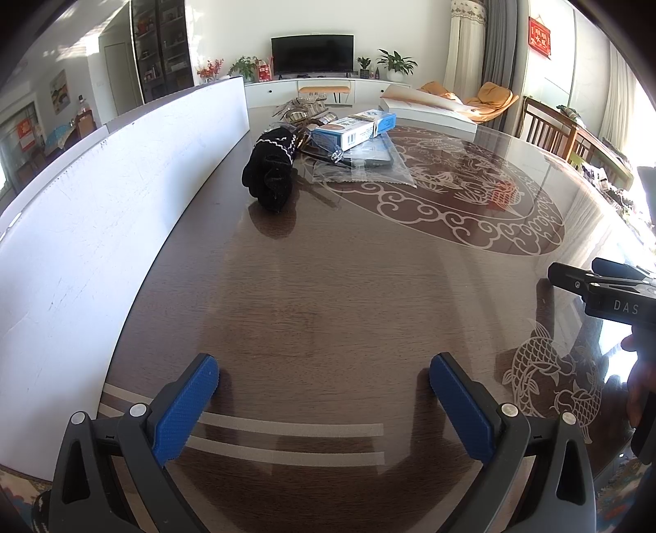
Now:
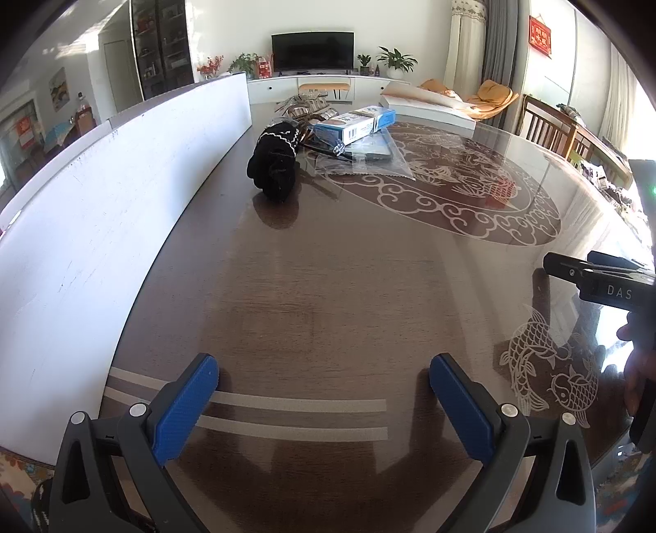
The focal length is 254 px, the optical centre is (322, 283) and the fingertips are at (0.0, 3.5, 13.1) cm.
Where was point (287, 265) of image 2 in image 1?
[284, 279]
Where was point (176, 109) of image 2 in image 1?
[170, 115]
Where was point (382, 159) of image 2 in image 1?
[382, 165]
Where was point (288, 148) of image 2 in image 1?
[284, 155]
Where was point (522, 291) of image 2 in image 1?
[525, 305]
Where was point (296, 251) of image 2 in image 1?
[292, 264]
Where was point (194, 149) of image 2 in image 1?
[190, 155]
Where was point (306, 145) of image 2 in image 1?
[303, 151]
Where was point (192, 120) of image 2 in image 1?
[187, 126]
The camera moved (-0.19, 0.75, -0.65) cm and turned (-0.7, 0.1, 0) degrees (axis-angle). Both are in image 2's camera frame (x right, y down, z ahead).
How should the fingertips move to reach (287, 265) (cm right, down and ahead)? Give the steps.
Match in image 1: (284, 279)
Lens distortion: small
Corrected for the turn = (284, 279) rotated by (0.7, -0.1, 0) degrees = (284, 276)
Shift in y = 276 − 265 = 11 px
Pixels from centre = 276 − 283 = -7 px
Depth = (focal length × move down − pixels from centre × move ahead) ÷ shift = (254 × 0.75 − (-7) × (-0.65)) ÷ 11 = (190.5 − 4.55) ÷ 11 = 185.95 ÷ 11 = 16.9 cm
Right of the camera = (x − centre x) × depth ÷ focal length = (287 − 322) × 16.9 ÷ 254 = -2.3 cm
Down from the camera = (y − centre y) × depth ÷ focal length = (265 − 283) × 16.9 ÷ 254 = -1.2 cm
From the fingertips = (right, down, depth) − fingertips = (-2.3, -1.2, 16.9) − (0.0, 3.5, 13.1) = (-2.3, -4.7, 3.8) cm
Is that point where the fingertips would close? no
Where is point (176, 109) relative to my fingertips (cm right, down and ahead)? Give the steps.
Match in image 1: (170, 115)
Lens distortion: too large to triangulate
Depth by eye ≈ 15.4 cm
Right of the camera ≈ -12.6 cm
Down from the camera ≈ -15.1 cm
From the fingertips = (right, down, depth) − fingertips = (-12.6, -15.1, 15.4) − (0.0, 3.5, 13.1) = (-12.6, -18.6, 2.3) cm
Is that point where the fingertips would close? no
